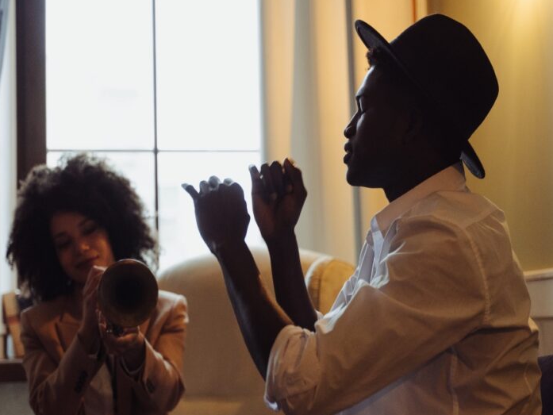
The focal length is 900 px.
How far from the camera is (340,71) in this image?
3.39 m

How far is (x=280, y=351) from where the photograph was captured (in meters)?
1.26

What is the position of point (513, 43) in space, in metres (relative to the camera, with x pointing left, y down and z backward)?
(-0.72, -0.50, -2.72)

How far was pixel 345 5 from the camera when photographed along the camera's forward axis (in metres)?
3.43

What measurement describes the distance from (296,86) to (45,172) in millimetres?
1131

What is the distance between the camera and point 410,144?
144 cm

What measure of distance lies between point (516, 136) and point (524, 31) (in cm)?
31

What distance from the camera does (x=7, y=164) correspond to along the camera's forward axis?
136 inches

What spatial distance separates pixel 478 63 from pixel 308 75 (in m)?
2.03

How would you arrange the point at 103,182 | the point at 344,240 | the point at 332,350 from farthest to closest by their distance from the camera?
the point at 344,240, the point at 103,182, the point at 332,350

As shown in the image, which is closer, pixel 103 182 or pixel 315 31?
pixel 103 182

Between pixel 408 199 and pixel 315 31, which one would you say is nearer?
pixel 408 199

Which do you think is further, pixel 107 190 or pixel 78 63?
pixel 78 63

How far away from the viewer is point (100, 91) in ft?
12.0

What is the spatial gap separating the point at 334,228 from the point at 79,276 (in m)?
1.20

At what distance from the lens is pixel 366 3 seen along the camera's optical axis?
11.2 feet

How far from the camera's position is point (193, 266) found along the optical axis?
2974 mm

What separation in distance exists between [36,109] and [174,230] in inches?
28.4

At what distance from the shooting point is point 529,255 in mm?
2592

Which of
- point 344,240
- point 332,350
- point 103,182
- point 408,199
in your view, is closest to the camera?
point 332,350

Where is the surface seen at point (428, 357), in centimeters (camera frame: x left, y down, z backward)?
(-21, 21, -125)

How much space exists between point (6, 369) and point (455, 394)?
2230mm

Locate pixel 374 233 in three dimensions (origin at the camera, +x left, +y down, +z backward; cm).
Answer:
(-16, 4, -151)
